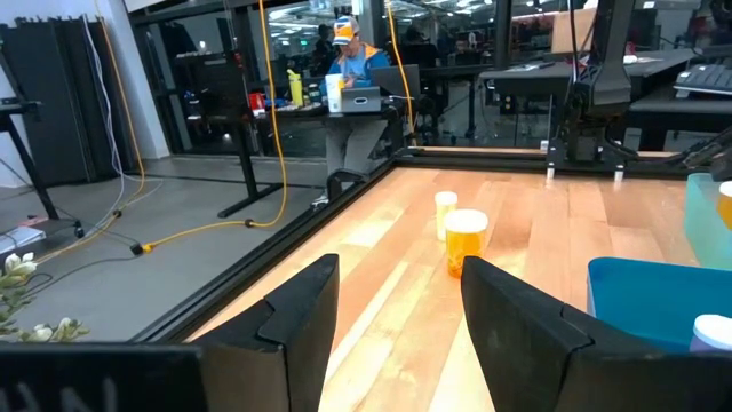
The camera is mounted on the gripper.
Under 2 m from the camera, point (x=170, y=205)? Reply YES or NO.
NO
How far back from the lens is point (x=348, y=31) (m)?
2.33 m
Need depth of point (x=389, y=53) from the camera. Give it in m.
2.92 m
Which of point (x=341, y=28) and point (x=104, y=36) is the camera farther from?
point (x=104, y=36)
